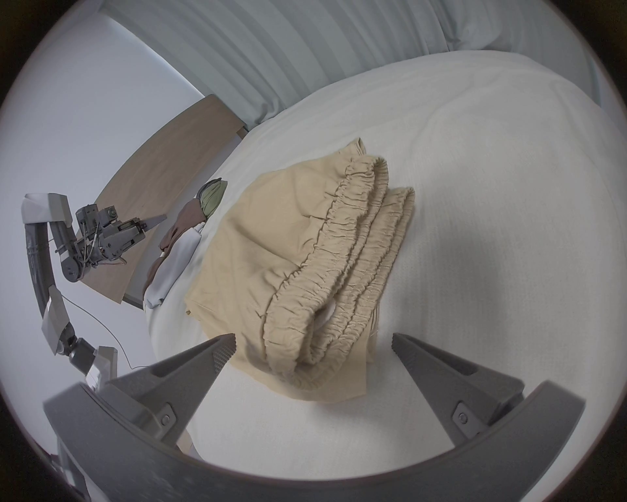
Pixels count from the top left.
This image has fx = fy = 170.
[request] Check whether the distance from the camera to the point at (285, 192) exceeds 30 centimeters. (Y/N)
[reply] N
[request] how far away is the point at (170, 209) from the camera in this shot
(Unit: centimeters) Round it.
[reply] Roughly 79 centimeters
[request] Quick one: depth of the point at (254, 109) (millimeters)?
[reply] Roughly 990 millimeters
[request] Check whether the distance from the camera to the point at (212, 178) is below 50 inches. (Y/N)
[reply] Y
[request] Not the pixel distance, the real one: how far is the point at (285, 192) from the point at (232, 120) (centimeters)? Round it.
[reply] Roughly 143 centimeters
